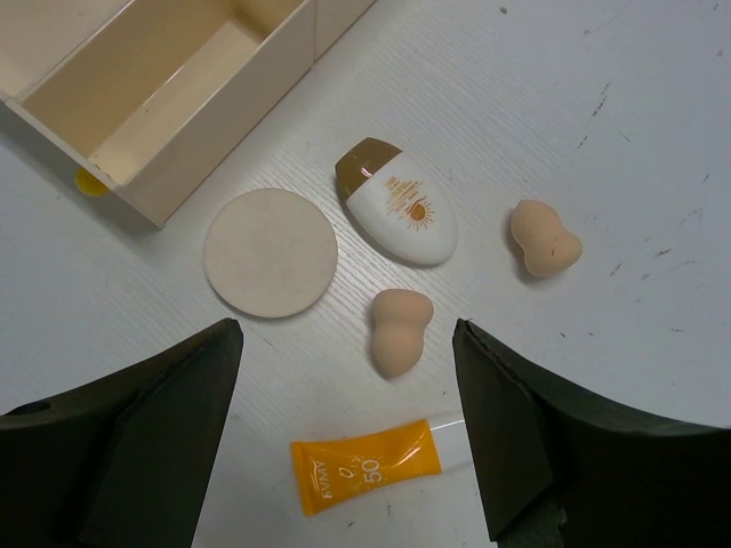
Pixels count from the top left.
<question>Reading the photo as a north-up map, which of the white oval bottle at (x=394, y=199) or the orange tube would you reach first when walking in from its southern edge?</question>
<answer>The orange tube</answer>
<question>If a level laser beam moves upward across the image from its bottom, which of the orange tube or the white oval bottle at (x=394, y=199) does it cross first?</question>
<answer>The orange tube</answer>
